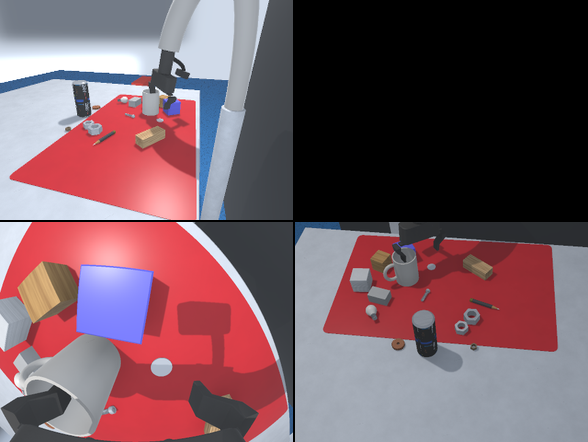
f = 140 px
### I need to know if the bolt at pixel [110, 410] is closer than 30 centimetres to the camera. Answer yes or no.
yes

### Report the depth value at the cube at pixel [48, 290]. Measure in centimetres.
approx. 10.1 centimetres

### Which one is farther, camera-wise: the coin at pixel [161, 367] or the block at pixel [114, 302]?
the coin

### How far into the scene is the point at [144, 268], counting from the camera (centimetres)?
approx. 13.5 centimetres

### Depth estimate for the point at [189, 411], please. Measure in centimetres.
approx. 19.2 centimetres

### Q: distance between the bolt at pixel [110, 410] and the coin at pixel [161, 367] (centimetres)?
approx. 10.1 centimetres

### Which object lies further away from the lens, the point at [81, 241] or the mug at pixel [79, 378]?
the point at [81, 241]

